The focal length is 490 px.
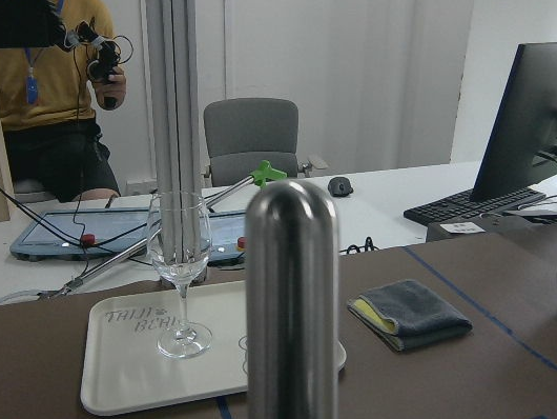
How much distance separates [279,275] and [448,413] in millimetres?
483

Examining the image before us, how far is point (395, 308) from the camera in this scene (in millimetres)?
643

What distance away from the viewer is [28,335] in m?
0.583

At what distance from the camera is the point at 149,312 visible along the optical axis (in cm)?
63.5

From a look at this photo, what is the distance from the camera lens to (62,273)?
90.4 cm

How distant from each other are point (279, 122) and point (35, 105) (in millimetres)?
748

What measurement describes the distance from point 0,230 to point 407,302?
0.886m

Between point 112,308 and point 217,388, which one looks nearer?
point 217,388

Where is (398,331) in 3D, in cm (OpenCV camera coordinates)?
(14.6, 14.8, 60.7)

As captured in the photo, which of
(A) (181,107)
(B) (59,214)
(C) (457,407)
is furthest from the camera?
(B) (59,214)

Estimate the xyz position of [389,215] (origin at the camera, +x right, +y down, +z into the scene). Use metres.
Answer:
(0.268, 0.014, 1.198)

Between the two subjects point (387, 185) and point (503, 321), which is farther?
point (387, 185)

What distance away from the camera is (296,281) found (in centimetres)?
9.6

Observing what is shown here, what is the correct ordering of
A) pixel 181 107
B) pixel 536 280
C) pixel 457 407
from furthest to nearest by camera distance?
pixel 536 280 > pixel 181 107 > pixel 457 407

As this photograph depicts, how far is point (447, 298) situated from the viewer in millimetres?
700

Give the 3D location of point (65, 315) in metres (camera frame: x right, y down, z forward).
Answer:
(-0.275, 0.137, 0.624)

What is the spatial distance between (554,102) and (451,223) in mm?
373

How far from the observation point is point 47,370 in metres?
0.533

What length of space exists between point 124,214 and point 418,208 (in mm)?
664

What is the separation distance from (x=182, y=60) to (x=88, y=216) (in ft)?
1.959

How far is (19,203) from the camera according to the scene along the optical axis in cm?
109.2

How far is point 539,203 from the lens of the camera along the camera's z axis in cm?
104.8

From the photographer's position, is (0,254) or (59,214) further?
(59,214)
